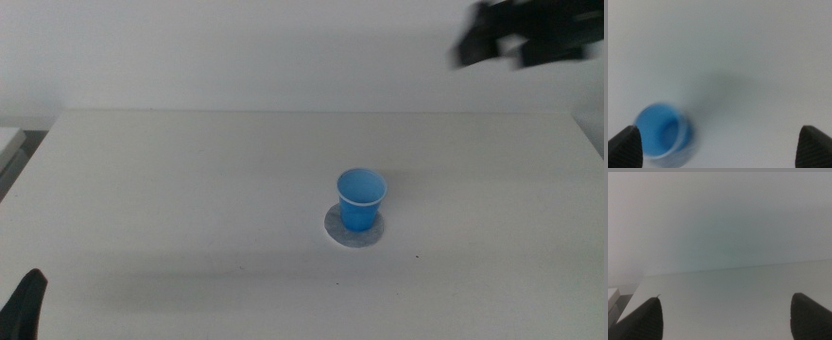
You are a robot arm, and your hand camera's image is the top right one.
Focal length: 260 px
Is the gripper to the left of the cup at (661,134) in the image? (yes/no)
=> no
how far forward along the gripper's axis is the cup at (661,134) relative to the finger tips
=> roughly 0.231 meters
